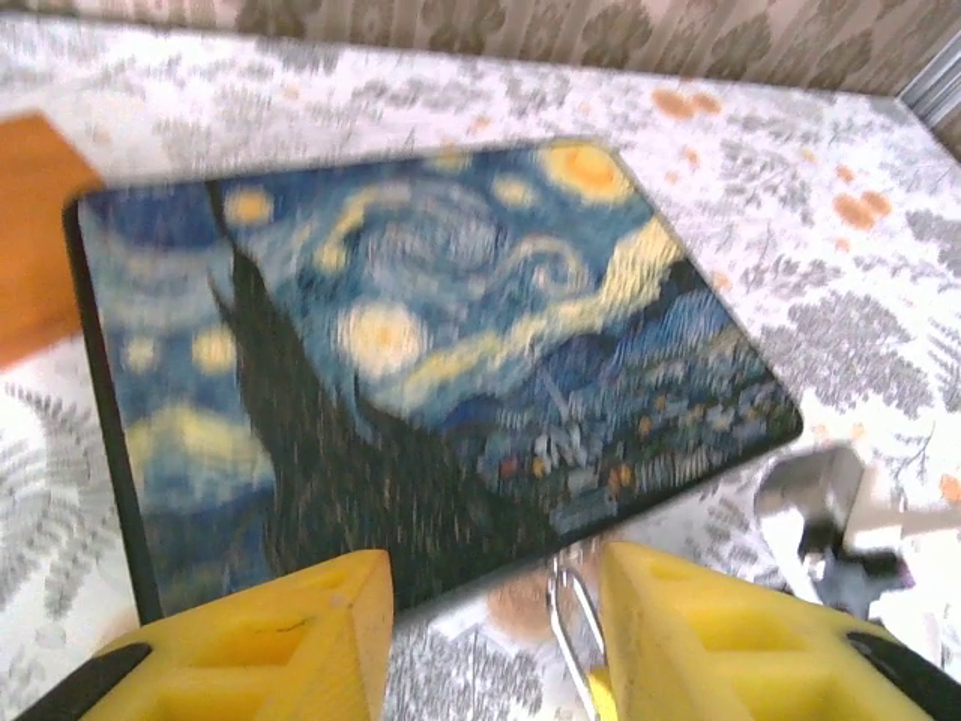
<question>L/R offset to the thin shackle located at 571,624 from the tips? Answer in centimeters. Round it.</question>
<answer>4 centimeters right.</answer>
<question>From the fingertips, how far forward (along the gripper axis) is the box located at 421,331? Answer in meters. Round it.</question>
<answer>0.13 meters.</answer>
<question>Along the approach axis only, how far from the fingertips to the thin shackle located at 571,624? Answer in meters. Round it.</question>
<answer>0.11 meters.</answer>
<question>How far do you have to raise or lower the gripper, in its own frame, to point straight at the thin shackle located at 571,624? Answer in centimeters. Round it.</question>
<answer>14 centimeters down.</answer>
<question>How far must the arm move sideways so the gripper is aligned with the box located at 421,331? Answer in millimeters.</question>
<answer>26 millimeters left.</answer>
